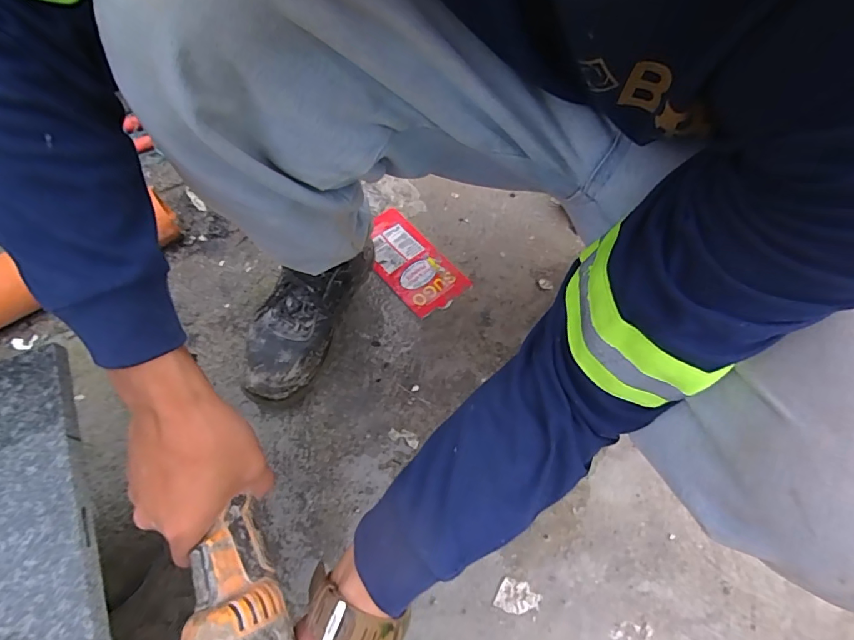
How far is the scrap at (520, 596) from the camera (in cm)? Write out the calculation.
Edge pixels: (497, 589), (539, 607)
Physical size: about 5.1 cm
Size in pixels = sqrt((539 - 497)^2 + (607 - 589)^2) = 46 px
Focal length: about 460 px
Depth = focal length * physical size / size in pixels = 460 * 5.1 / 46 = 51.0 cm
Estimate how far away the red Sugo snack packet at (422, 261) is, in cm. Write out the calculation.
Edge pixels: (374, 218), (456, 297)
Physical size: about 17.9 cm
Size in pixels = sqrt((456 - 374)^2 + (297 - 218)^2) = 114 px
Depth = focal length * physical size / size in pixels = 460 * 17.9 / 114 = 72.2 cm
